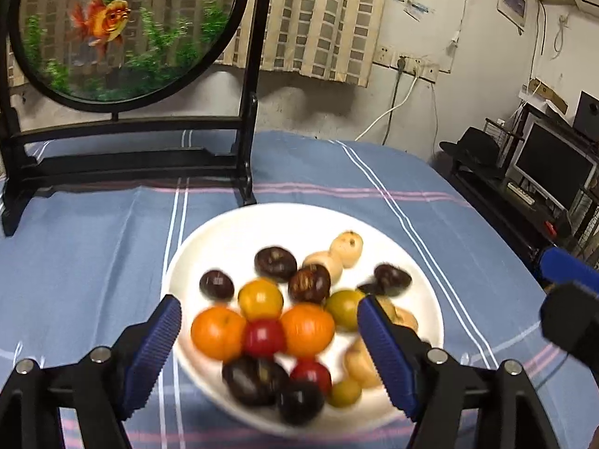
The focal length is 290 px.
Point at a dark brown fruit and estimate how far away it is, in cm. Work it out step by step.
Pixel: (310, 283)
Edge pixels: (289, 281), (330, 285)
Size in the image = sqrt((330 - 289)^2 + (285 - 281)^2) = 41 px
Real size: about 3.7 cm
Distance from the camera = focal length * real size / size in the image = 290 * 3.7 / 41 = 26.2 cm
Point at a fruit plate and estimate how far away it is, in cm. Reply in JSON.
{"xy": [227, 242], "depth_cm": 29.3}
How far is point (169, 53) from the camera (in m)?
0.279
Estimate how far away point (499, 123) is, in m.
0.984
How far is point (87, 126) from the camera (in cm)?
29.5
